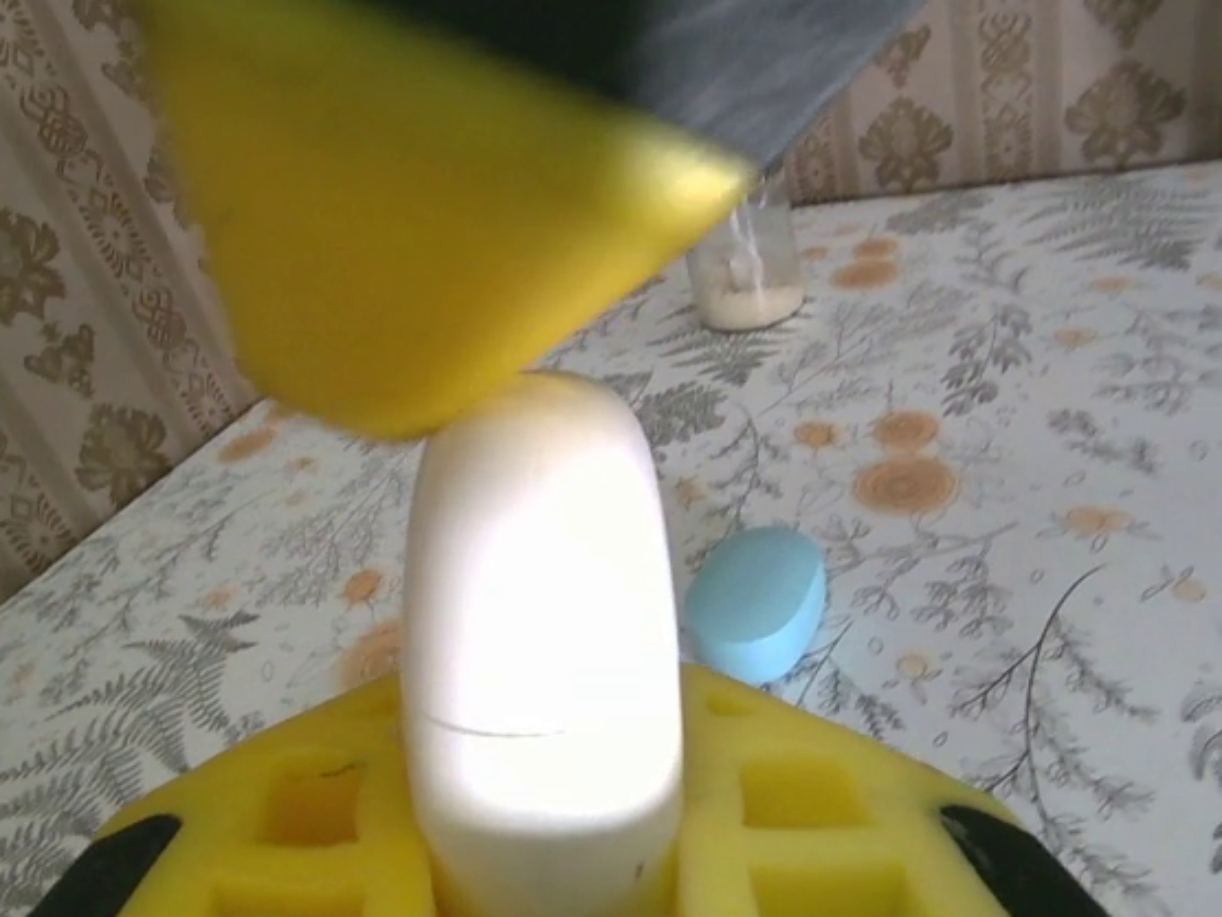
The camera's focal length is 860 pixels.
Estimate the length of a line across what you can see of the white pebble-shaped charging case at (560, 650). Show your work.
Physical span: about 2.0 cm
Opposite edges: (402, 657), (679, 645)
Span in pixels = sqrt((679 - 402)^2 + (657 - 645)^2) = 277 px
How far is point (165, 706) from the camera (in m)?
0.359
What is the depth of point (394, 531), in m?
0.427
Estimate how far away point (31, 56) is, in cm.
50.6
